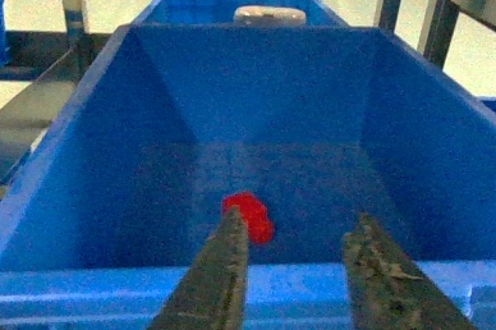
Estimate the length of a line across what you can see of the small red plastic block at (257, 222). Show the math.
True size ≈ 6.0 cm
Edge pixels: (232, 196), (271, 237)
Size in pixels = √((271 − 232)² + (237 − 196)²) = 57 px
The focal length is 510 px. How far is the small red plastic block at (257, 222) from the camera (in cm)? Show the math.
Depth = focal length × true size / size in pixels = 510 × 6.0 / 57 = 53.7 cm
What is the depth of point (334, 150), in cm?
70.7
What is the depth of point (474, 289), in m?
0.23
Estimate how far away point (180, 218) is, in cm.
56.3
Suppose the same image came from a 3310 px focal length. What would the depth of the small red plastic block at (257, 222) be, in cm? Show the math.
Depth = focal length × true size / size in pixels = 3310 × 6.0 / 57 = 348.4 cm
